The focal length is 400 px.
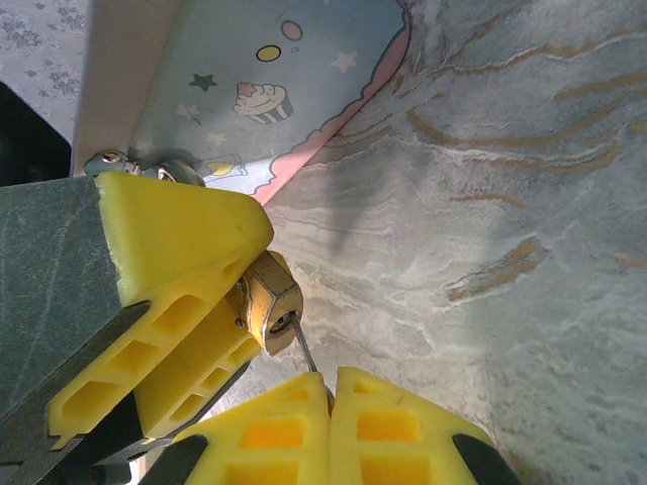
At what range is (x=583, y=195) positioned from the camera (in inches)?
2.69

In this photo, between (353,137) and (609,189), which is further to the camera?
(353,137)

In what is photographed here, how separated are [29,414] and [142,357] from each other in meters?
0.019

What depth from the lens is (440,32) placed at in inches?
3.93

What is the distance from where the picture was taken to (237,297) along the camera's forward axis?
0.321 ft

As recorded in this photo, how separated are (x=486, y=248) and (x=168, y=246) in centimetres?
6.4

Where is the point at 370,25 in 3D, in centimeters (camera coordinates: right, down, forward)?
(1.1, -5.5, 9.9)

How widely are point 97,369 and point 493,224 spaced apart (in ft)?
0.261

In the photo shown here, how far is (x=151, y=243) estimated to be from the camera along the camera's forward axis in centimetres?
7.1

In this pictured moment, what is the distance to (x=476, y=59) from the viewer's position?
9.0 cm

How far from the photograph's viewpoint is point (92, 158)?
0.124m

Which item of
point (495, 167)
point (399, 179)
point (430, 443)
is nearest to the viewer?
point (430, 443)

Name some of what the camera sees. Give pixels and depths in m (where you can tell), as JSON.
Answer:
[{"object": "brass padlock", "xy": [271, 301], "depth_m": 0.088}, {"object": "key", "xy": [303, 350]}]

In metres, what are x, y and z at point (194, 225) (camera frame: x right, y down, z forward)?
(-0.026, -0.003, 0.078)

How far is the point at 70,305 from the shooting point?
0.209ft

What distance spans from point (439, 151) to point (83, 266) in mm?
80

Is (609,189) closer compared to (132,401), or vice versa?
(609,189)

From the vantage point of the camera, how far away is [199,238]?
0.254 ft
